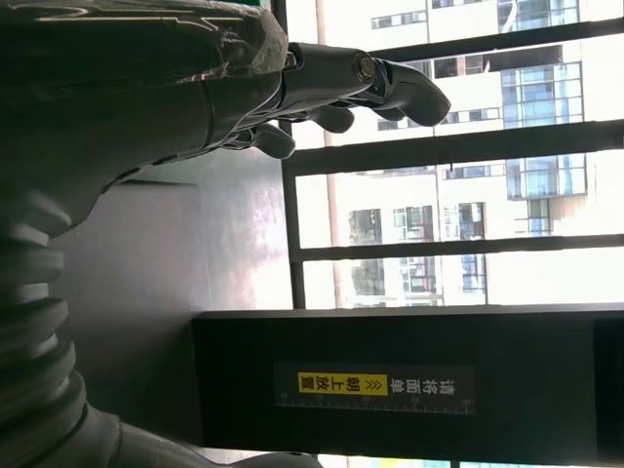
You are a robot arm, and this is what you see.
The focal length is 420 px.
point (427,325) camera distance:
38 centimetres
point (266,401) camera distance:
43 centimetres
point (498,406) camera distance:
37 centimetres
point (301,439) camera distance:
42 centimetres
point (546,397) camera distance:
36 centimetres
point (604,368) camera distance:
34 centimetres
